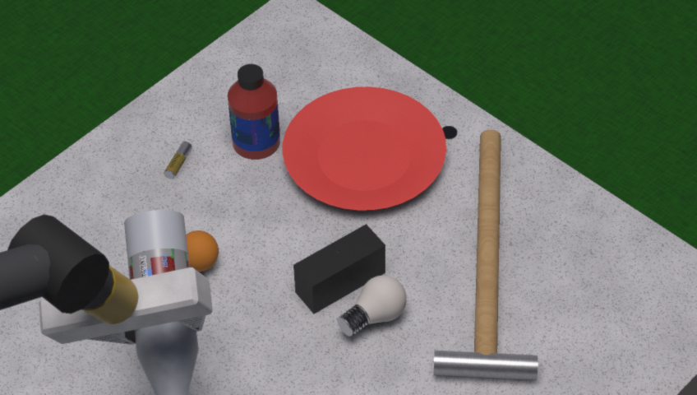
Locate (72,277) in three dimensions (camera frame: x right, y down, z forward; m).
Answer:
(-0.225, 0.065, 1.380)

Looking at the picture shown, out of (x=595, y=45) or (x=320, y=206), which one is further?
(x=595, y=45)

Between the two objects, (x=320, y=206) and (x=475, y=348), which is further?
(x=320, y=206)

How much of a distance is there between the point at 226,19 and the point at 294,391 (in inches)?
55.12

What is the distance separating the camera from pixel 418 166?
199.6cm

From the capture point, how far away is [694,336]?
6.061ft

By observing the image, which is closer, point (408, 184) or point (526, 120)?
point (408, 184)

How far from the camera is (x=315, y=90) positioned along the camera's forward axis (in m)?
2.091

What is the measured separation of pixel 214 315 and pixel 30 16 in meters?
1.386

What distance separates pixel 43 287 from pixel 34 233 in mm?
48

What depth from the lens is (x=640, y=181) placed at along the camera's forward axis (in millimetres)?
2832

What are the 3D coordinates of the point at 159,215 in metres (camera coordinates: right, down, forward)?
(-0.186, 0.017, 1.664)

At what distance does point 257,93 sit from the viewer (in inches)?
76.84

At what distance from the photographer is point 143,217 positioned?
1664mm

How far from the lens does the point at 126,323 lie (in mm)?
1547

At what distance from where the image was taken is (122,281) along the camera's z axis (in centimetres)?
149.3

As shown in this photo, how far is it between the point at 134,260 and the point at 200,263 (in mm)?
233
